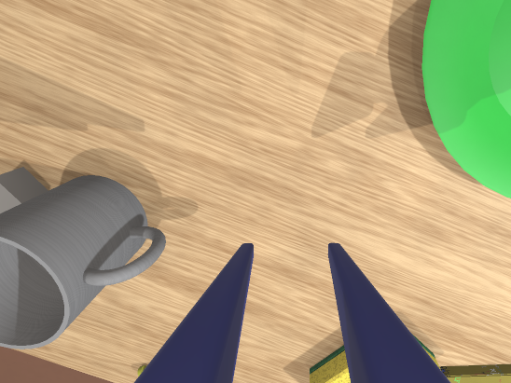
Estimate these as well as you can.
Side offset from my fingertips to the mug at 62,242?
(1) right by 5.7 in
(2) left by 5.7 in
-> (2) left by 5.7 in
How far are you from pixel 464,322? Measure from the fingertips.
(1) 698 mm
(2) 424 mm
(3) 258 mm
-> (3) 258 mm
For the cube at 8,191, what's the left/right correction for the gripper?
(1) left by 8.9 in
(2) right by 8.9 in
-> (1) left by 8.9 in
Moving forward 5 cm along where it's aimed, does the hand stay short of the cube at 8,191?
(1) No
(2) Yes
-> (2) Yes
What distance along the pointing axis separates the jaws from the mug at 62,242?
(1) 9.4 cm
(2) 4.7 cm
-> (2) 4.7 cm
